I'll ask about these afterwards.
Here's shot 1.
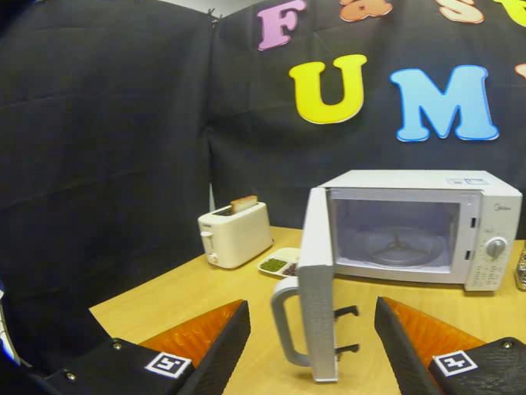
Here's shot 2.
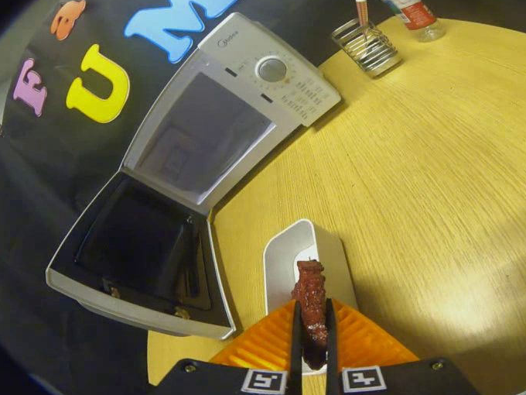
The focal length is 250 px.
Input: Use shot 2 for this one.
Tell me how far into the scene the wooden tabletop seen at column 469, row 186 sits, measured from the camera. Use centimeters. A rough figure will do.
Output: 15cm
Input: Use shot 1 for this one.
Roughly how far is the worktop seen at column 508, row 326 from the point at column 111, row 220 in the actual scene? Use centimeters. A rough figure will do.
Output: 117cm
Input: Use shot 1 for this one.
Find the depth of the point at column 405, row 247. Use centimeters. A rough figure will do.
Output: 55cm
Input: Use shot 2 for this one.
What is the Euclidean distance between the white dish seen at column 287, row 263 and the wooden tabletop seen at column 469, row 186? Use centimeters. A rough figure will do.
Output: 19cm
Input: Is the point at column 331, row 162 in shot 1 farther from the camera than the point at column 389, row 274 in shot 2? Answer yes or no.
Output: yes
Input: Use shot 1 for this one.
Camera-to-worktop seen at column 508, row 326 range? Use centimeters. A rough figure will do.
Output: 21cm
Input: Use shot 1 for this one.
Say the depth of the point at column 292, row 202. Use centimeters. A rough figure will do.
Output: 101cm
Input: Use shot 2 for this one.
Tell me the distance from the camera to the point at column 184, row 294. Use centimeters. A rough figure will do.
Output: 29cm
